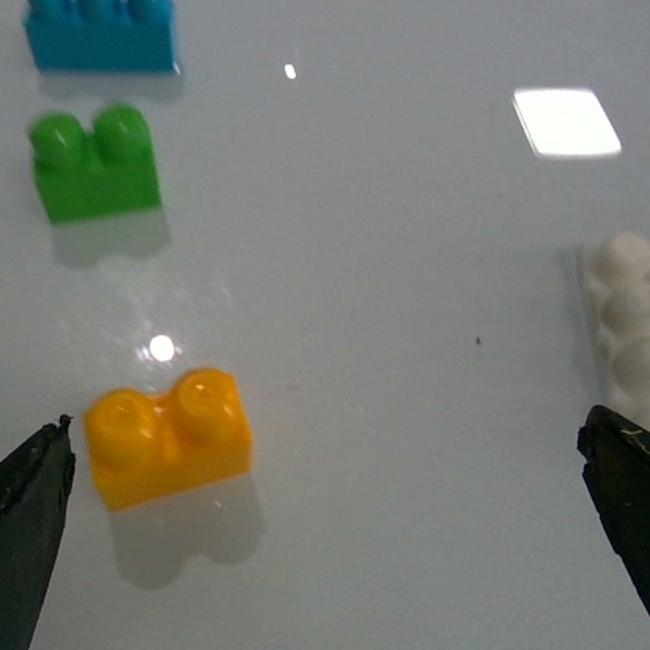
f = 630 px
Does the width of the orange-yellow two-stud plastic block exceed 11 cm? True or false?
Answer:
false
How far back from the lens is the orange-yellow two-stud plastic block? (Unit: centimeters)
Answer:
23.8 cm
